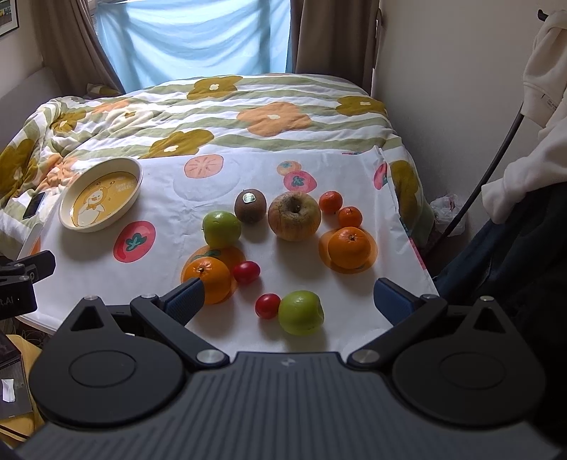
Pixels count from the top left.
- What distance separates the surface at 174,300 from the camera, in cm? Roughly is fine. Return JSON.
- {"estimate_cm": 10}
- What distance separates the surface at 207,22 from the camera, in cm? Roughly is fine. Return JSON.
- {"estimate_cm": 126}
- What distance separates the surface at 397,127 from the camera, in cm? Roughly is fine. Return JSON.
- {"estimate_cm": 122}
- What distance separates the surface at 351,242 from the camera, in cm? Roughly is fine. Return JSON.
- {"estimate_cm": 34}
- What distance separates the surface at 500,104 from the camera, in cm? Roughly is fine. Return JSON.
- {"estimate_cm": 53}
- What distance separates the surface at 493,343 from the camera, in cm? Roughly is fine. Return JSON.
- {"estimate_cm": 5}
